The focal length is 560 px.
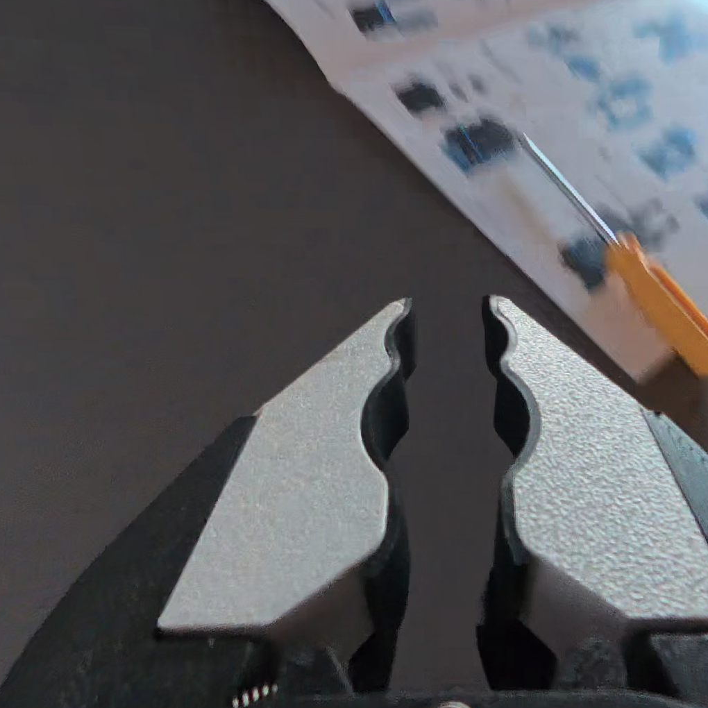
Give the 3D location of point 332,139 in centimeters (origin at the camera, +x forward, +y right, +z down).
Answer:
(26.6, -0.7, -9.9)

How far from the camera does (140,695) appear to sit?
2.46 inches

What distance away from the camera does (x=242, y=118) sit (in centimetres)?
26.9

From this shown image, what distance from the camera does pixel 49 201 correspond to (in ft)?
0.78

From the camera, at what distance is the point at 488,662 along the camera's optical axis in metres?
0.16

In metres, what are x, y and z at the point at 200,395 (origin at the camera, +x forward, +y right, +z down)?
(0.198, -0.048, 0.014)

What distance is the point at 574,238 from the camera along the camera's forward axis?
0.799 feet

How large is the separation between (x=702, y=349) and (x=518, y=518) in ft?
0.57

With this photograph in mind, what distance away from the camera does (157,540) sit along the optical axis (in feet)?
0.26

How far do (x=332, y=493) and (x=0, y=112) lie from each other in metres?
0.25

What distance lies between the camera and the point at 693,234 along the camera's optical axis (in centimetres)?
25.0

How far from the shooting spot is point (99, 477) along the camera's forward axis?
0.18 metres

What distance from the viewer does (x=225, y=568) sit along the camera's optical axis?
0.243ft

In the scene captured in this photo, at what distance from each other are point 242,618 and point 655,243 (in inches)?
9.91

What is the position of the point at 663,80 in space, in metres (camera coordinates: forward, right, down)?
(0.314, 0.192, -0.169)
